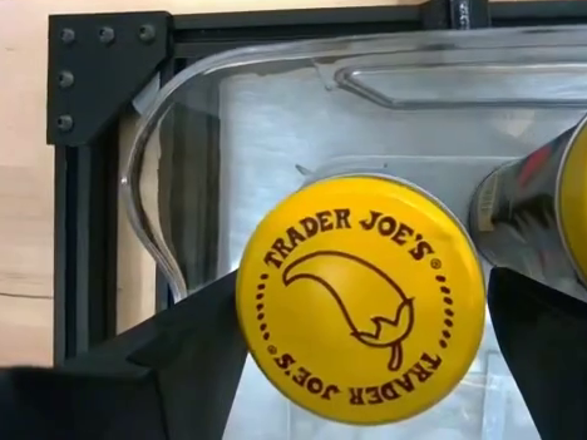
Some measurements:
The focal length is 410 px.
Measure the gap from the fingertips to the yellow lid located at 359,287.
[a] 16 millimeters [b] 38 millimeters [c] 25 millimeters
b
